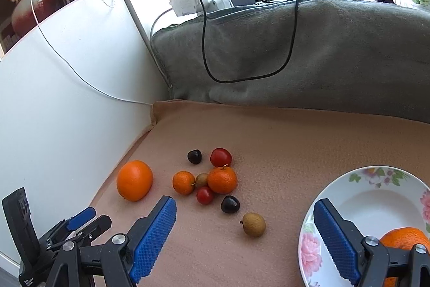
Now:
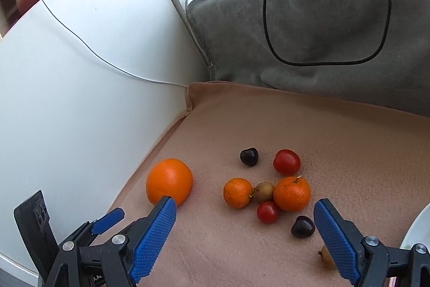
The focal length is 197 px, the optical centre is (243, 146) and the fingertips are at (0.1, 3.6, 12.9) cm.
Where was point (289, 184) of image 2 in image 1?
[217, 171]
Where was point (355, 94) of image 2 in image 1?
[277, 101]
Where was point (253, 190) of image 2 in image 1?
[195, 180]
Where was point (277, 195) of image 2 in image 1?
[209, 181]
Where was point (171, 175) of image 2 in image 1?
[135, 171]
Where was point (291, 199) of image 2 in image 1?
[218, 182]
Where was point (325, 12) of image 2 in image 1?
[246, 38]
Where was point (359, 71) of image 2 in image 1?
[278, 81]
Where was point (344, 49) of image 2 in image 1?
[265, 65]
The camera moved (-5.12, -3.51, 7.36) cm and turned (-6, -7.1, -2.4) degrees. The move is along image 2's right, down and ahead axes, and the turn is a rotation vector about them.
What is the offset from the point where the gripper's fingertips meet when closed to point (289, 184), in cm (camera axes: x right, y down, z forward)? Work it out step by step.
Match in image 1: (217, 171)
Lens distortion: small
With the camera's turn undone = (217, 171) rotated by (6, 7.1, 2.4) degrees = (241, 150)
Shift in x = 241 - 289 = -48 px
Pixels from centre = 241 - 243 = -2 px
Depth = (focal length * move right - pixels from centre * move ahead) / shift = (197 * (-5.12) - (-2) * 7.36) / (-48) = (-1008.64 - (-14.72)) / (-48) = -993.92 / (-48) = 20.7 cm
Right of the camera ~ 5.1 cm
Down from the camera ~ 4.1 cm
From the fingertips = (right, down, depth) - fingertips = (5.1, 4.1, 20.7) - (0.1, 3.6, 12.9) = (5.0, 0.5, 7.8) cm
If I closed now, would that point be between the fingertips? no
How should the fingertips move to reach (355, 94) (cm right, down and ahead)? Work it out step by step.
Match in image 1: (277, 101)
Lens distortion: too large to triangulate
Depth ~ 23.3 cm
Right of the camera ~ 15.5 cm
Down from the camera ~ -7.2 cm
From the fingertips = (right, down, depth) - fingertips = (15.5, -7.2, 23.3) - (0.1, 3.6, 12.9) = (15.4, -10.8, 10.4) cm
If I closed now, would that point be between the fingertips? no
